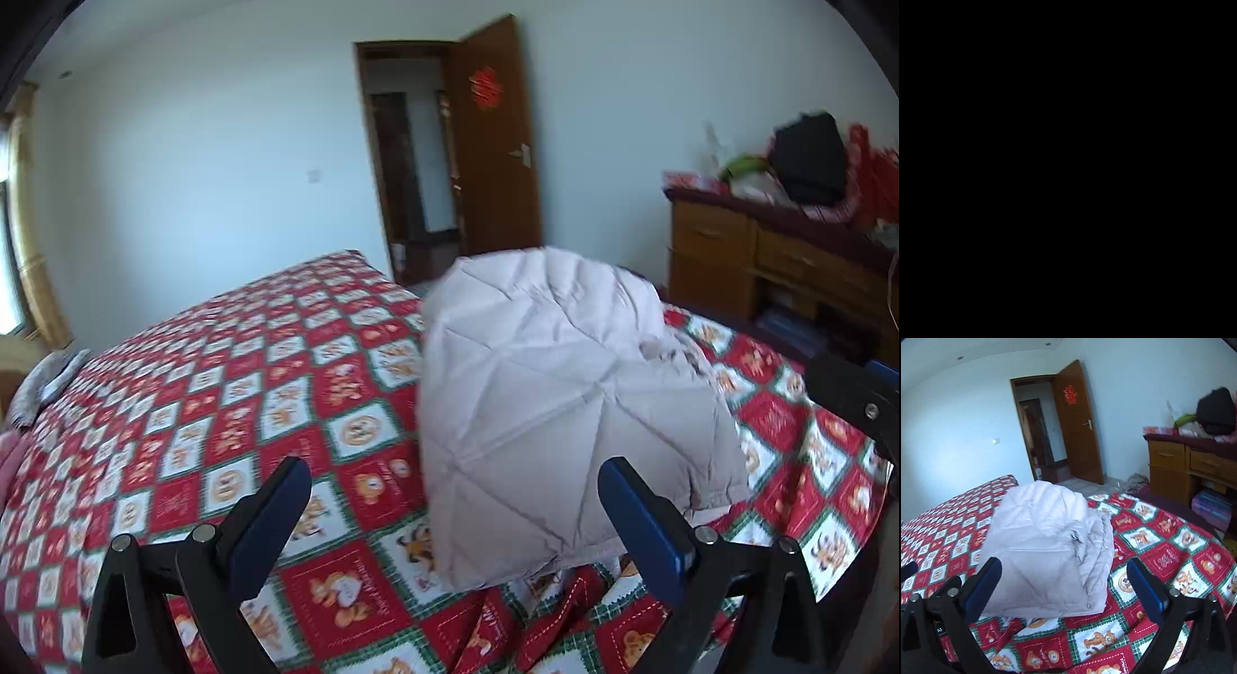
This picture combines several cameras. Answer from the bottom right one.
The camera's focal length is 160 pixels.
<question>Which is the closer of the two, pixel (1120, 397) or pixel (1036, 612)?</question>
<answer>pixel (1036, 612)</answer>
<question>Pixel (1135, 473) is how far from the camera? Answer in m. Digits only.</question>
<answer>1.9</answer>
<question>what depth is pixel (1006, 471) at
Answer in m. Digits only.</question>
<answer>2.4</answer>
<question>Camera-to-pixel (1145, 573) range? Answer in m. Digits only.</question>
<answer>0.1</answer>
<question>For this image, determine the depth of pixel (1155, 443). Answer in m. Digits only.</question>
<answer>0.9</answer>
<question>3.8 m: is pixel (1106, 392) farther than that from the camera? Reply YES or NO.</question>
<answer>NO</answer>
